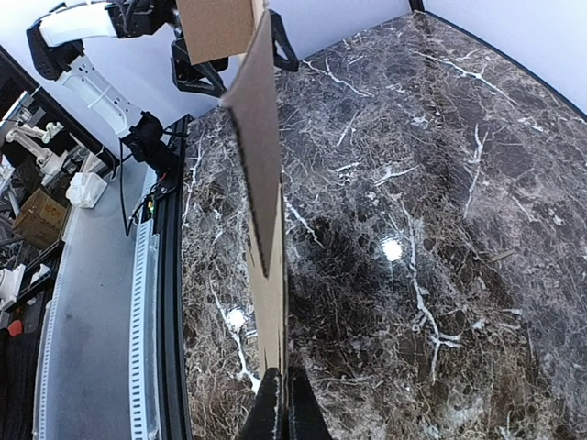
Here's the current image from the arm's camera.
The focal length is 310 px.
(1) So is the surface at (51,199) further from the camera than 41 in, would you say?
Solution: yes
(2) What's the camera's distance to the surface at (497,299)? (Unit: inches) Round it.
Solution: approximately 11 in
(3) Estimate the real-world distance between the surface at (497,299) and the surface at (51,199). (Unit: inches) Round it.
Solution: approximately 125 in
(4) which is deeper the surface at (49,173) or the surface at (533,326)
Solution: the surface at (49,173)
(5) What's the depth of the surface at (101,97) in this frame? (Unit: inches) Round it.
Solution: approximately 20 in
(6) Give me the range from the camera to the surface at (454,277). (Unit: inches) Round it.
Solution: approximately 12 in
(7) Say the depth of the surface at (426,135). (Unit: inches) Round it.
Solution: approximately 17 in
